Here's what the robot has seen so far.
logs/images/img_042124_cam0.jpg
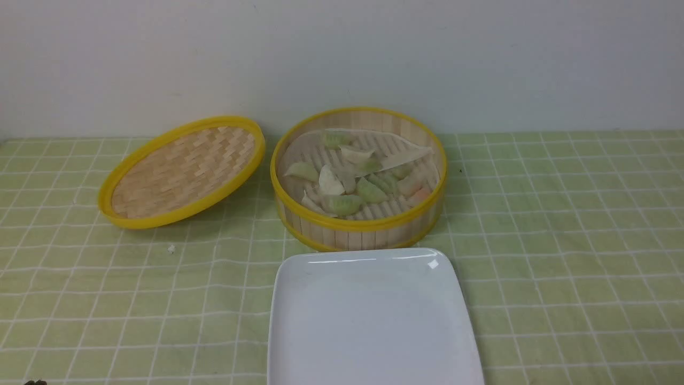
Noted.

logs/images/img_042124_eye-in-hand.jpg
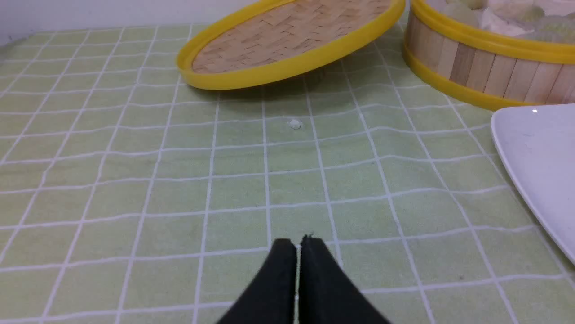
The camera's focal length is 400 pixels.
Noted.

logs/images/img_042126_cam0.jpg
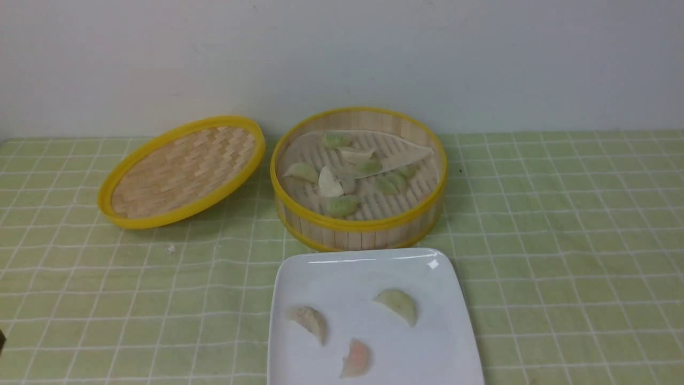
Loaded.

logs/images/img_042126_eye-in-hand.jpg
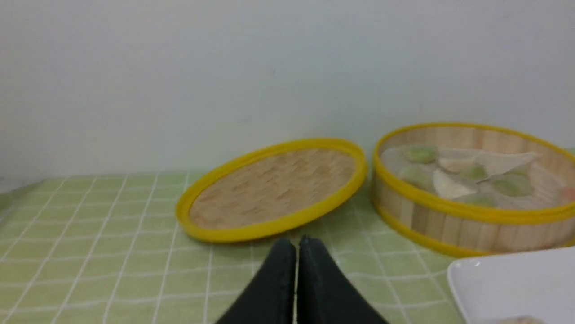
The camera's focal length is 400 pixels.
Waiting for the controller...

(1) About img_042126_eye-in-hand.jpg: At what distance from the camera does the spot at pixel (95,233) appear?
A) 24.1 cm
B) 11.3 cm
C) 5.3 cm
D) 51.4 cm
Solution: D)
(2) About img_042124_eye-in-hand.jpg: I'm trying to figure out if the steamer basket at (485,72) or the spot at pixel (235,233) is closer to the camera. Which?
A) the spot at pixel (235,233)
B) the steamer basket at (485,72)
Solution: A)
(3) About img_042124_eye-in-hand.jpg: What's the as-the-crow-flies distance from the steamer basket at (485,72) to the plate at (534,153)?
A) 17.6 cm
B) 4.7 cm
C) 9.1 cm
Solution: C)
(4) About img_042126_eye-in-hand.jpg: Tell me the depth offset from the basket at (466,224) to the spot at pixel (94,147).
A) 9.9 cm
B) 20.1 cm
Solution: B)
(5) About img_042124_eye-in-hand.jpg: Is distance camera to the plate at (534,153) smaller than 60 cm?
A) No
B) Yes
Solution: B)
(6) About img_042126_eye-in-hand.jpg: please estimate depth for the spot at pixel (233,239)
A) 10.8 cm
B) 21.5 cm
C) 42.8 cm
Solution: C)
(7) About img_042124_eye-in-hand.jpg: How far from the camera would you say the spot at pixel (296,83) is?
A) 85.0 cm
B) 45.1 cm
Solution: B)
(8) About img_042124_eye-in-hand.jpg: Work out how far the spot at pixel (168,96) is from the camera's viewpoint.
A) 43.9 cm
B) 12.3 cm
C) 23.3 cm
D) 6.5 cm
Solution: A)
